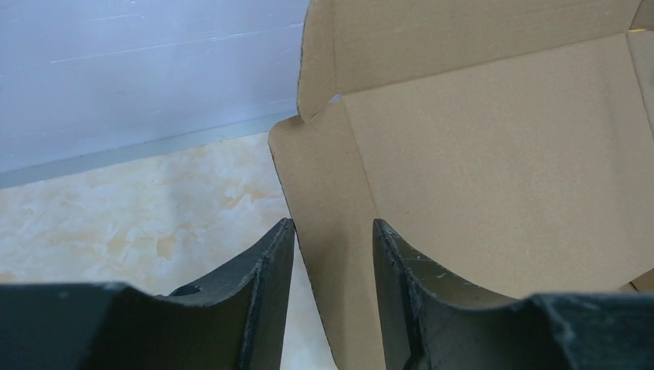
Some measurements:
Horizontally, the paper box at pixel (493, 154) is offset from the gripper to the right.
The gripper's remaining advance to be level with the paper box at pixel (493, 154) is 7.0 centimeters.
